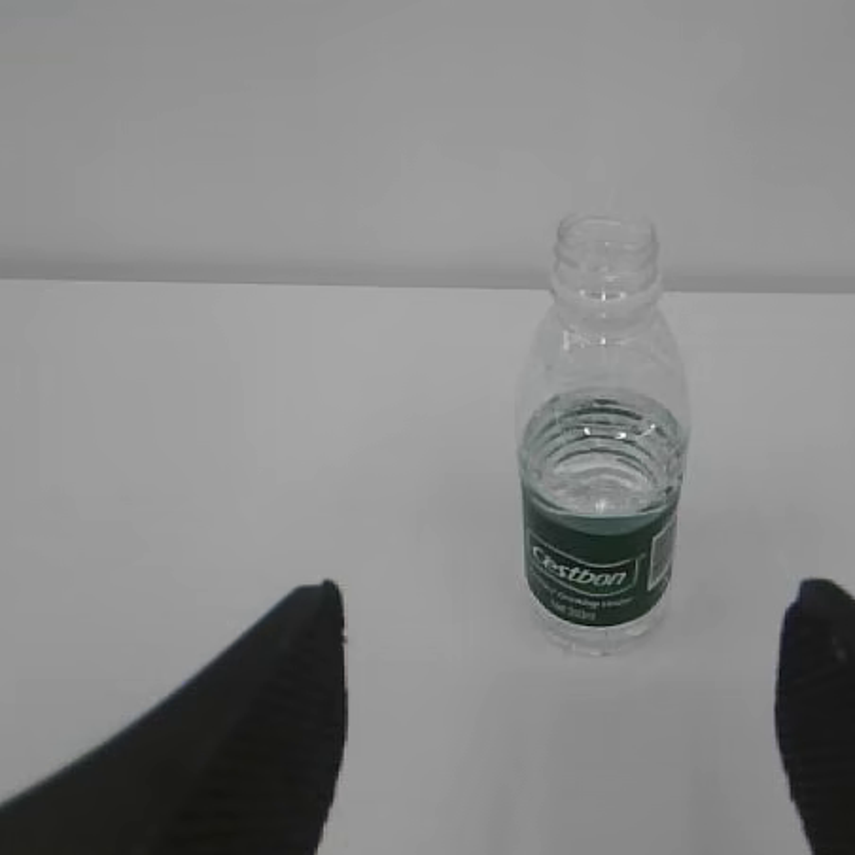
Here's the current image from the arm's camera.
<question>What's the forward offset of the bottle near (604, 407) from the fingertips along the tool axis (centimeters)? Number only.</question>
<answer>17.3</answer>
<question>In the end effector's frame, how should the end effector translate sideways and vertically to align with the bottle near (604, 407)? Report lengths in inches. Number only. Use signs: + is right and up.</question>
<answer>+0.7, -1.8</answer>
